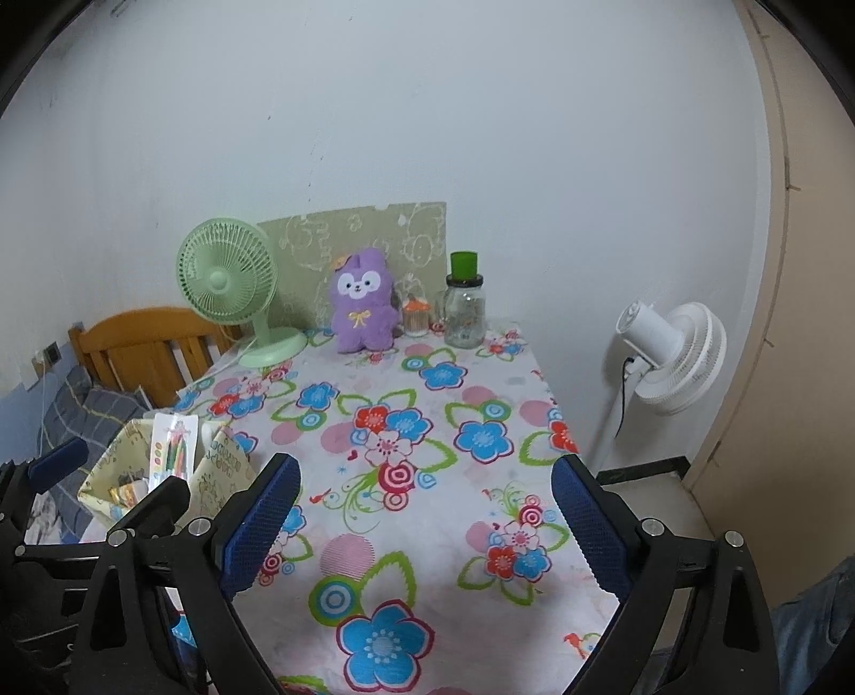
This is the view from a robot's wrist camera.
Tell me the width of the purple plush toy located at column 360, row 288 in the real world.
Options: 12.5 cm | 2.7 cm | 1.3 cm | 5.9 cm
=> 12.5 cm
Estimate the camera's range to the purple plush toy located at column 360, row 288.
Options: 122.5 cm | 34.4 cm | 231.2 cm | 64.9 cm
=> 64.9 cm
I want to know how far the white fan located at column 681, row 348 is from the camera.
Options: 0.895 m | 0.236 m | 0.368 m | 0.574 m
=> 0.574 m
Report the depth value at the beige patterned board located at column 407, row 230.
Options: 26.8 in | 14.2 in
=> 26.8 in
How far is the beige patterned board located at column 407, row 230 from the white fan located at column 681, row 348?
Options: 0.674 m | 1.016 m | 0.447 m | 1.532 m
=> 0.674 m
